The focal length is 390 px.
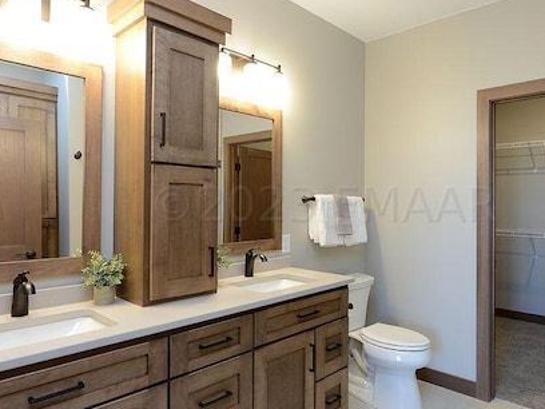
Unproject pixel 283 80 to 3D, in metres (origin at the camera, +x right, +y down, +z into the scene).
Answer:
(0.09, -0.81, 2.59)

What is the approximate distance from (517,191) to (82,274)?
4132 mm

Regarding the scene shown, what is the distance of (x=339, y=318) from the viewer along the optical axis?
212cm

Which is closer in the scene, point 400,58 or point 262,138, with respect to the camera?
point 262,138

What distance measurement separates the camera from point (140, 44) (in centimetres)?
173

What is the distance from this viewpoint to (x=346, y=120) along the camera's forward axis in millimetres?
3038

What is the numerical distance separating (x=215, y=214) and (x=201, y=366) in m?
0.69

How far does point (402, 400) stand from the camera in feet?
7.69

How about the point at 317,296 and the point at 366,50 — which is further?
the point at 366,50

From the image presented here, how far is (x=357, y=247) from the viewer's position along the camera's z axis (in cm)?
311

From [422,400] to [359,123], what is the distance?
2104 millimetres

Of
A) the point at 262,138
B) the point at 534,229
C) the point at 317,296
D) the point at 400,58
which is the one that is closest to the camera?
the point at 317,296

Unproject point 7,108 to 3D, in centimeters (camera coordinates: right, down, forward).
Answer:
(-101, -37, 168)

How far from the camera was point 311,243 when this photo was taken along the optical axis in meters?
2.77

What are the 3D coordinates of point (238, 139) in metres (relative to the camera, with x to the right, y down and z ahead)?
(-0.19, -0.38, 2.36)

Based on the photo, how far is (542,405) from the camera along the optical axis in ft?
7.60

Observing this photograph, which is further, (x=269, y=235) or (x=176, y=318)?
(x=269, y=235)

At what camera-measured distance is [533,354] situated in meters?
3.09

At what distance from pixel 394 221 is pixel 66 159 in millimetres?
2219

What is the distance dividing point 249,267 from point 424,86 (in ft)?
6.08

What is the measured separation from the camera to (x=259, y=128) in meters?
2.47

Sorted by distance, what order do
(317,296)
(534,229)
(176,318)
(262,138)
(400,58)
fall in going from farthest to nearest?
(534,229), (400,58), (262,138), (317,296), (176,318)

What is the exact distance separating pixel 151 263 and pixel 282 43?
169 centimetres
